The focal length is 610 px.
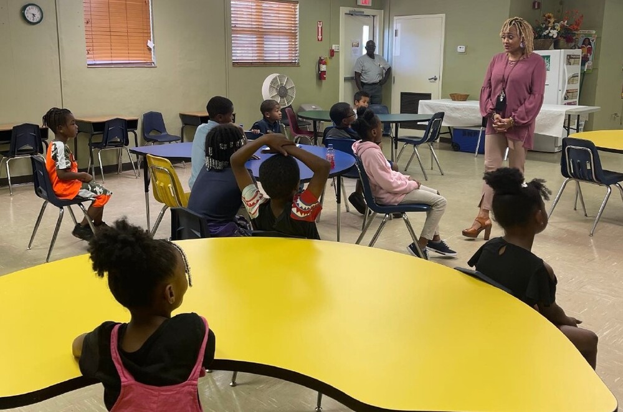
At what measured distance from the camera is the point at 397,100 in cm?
1089

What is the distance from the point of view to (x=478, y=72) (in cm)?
982

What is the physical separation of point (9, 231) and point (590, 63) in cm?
879

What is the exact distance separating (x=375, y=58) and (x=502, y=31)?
6.09 m

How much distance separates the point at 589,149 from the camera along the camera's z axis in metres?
4.61

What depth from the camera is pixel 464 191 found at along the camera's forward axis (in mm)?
6410

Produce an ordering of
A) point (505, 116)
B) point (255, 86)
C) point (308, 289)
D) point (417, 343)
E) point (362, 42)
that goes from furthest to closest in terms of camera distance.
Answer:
point (362, 42)
point (255, 86)
point (505, 116)
point (308, 289)
point (417, 343)

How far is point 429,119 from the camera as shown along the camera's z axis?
7160mm

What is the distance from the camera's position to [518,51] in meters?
4.50

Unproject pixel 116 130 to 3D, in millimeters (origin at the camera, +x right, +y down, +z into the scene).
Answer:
(-2207, -855, 6926)

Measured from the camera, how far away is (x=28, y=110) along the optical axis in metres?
6.82

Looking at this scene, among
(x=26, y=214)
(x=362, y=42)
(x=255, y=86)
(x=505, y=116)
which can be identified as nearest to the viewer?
(x=505, y=116)

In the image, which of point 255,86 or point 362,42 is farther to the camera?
point 362,42

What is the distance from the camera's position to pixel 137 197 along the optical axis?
6.18 metres

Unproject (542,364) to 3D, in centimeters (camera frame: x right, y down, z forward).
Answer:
(52, 35, 137)

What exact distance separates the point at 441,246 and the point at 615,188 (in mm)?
3273

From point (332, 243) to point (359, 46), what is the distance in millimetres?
8994

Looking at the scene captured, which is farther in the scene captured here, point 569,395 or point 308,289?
point 308,289

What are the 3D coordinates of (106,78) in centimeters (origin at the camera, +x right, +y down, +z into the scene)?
(-249, -154, 740)

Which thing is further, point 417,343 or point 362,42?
point 362,42

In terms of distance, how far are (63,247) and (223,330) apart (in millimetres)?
3383

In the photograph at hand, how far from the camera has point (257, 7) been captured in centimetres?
905

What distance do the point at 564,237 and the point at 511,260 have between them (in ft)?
9.91
